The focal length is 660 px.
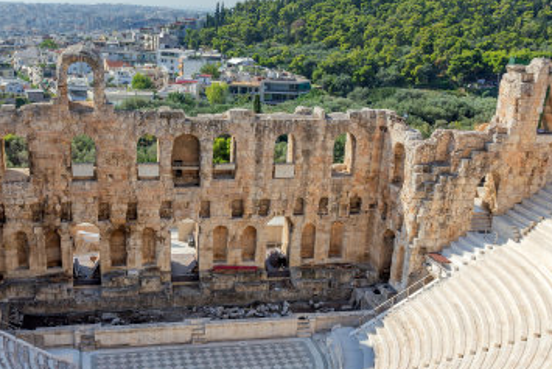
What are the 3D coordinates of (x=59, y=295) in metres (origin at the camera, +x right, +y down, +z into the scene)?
(-8.73, 4.44, 25.91)

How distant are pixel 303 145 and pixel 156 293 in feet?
28.4

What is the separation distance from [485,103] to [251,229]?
4046cm

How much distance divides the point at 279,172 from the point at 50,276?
10.4 metres

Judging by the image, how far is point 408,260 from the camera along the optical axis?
1050 inches

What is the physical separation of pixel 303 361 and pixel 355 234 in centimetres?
829

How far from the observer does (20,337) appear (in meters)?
22.0

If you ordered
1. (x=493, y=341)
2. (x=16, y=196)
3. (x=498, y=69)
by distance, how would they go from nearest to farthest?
(x=493, y=341) < (x=16, y=196) < (x=498, y=69)

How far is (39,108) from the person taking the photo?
80.4 feet

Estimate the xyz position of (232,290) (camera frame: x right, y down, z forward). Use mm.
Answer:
(-1842, 4471, 27767)

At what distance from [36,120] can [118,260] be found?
6.96 metres

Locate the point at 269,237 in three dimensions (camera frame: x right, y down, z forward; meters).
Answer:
(-0.33, 2.68, 33.48)

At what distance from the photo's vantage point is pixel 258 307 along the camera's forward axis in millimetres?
27198

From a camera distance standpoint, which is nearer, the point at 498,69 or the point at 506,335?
the point at 506,335

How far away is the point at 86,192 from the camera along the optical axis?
25.8 meters

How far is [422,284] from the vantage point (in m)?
26.2

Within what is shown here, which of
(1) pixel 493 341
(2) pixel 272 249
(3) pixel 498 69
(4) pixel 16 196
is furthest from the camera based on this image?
(3) pixel 498 69

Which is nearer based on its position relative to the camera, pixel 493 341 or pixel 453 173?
pixel 493 341

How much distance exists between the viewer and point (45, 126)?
24683 mm

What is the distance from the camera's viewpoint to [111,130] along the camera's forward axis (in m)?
25.4

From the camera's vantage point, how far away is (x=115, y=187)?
26.0 metres

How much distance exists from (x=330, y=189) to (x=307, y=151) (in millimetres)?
2099
